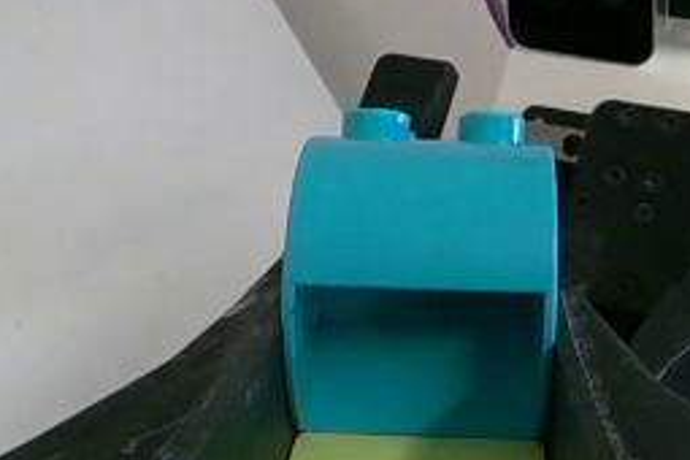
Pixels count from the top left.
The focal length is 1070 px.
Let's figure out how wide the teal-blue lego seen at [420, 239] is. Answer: approx. 1.2 inches
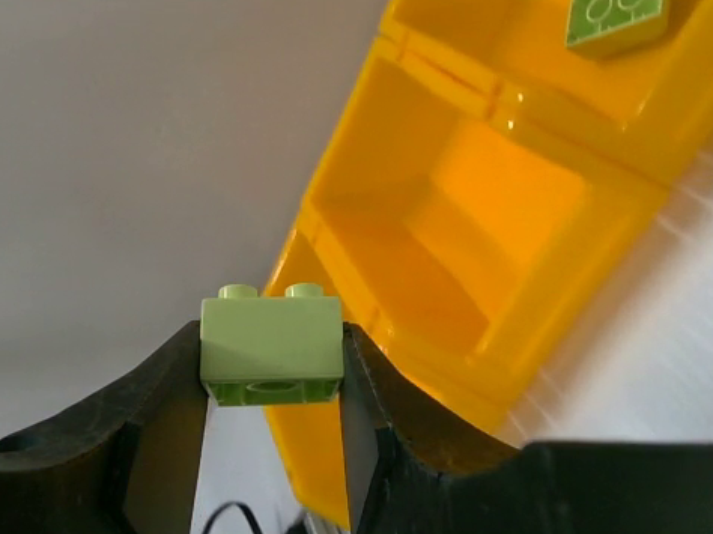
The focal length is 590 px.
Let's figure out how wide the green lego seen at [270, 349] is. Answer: approx. 1.2 inches
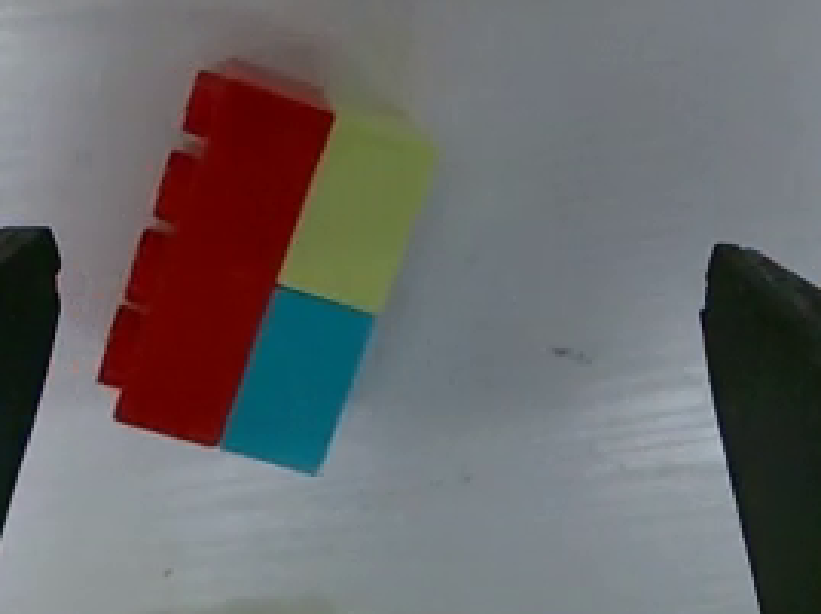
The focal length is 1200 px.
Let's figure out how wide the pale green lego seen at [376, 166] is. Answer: approx. 0.7 inches
